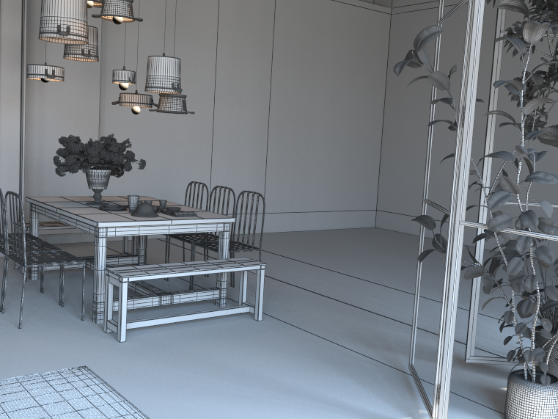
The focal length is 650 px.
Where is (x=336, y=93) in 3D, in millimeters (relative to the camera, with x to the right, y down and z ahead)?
(967, -1932, 10834)

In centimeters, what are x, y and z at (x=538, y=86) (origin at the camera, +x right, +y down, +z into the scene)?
(158, -75, 394)

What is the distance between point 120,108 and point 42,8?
3040 mm

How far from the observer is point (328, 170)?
1093 centimetres

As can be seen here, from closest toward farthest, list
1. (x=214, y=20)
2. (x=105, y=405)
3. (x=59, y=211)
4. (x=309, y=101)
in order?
1. (x=105, y=405)
2. (x=59, y=211)
3. (x=214, y=20)
4. (x=309, y=101)

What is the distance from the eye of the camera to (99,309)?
5.02m

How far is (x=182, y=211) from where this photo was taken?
552 centimetres

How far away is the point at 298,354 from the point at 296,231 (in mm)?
6105

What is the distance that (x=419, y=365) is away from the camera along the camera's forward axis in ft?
14.7

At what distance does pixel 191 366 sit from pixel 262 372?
0.46 metres

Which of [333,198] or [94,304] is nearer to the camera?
[94,304]

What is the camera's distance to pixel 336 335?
5.05 m

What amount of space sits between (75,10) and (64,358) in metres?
2.99

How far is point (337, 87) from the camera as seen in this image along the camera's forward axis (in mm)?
10823

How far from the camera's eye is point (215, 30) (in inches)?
366

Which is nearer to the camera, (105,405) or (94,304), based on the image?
(105,405)

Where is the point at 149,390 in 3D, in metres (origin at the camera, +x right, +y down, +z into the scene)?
(-0.75, 1.05, 3.79)

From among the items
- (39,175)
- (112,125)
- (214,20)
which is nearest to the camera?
(39,175)

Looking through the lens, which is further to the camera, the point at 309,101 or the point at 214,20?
the point at 309,101

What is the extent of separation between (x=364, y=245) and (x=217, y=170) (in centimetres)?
244

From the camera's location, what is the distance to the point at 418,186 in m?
11.0

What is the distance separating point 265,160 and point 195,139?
128 cm

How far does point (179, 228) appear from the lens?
5354 millimetres
